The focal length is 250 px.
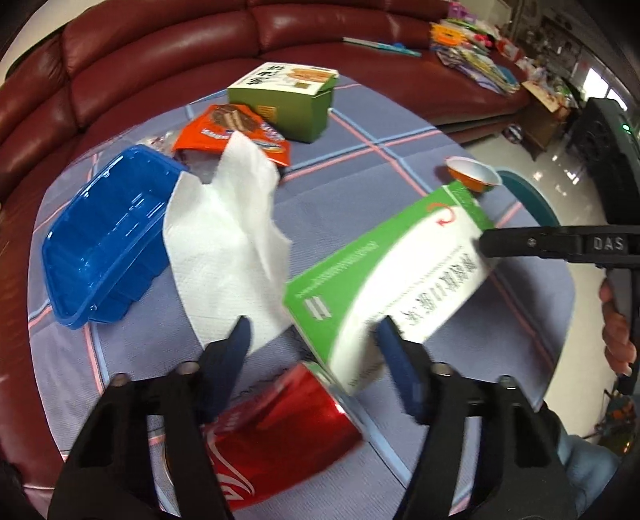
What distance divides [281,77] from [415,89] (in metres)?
0.54

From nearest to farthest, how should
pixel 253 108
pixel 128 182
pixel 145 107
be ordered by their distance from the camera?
1. pixel 128 182
2. pixel 253 108
3. pixel 145 107

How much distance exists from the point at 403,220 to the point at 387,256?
0.03m

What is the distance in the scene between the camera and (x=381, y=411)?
13.1cm

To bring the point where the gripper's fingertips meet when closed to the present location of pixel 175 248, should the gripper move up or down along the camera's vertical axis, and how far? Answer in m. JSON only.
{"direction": "up", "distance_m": 0.042}

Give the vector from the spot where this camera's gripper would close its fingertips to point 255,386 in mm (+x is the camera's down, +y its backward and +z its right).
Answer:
(43, -6, -36)

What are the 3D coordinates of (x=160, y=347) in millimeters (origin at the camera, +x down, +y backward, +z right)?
(61, -142, -107)

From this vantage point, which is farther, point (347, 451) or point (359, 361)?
point (359, 361)

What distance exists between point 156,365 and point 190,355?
0.03 m

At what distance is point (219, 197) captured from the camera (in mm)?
181

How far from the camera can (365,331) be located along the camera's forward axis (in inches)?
4.88

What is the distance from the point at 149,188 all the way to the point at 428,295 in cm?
25.3

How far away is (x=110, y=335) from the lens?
0.459 ft

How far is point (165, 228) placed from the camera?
0.12m

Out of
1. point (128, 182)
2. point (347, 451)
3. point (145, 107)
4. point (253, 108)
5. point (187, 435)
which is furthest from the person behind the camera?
point (145, 107)

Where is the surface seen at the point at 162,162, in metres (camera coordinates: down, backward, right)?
(-0.076, -0.155, -0.117)

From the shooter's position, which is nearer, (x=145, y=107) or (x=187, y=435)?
(x=187, y=435)

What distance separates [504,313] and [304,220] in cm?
19.3

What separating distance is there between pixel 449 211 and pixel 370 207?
0.235ft

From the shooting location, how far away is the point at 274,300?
15.5 centimetres

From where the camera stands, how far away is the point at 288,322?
0.16m

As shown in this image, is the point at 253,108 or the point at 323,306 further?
the point at 253,108

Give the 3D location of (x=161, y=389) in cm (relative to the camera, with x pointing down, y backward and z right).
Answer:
(4.3, -6.3, -5.0)

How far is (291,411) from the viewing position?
0.289 ft

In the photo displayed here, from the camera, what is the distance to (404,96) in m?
0.51

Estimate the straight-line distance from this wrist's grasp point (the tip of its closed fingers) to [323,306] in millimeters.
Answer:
12

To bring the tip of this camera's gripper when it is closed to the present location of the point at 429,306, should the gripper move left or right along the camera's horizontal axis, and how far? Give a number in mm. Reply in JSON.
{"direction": "right", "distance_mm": 66}
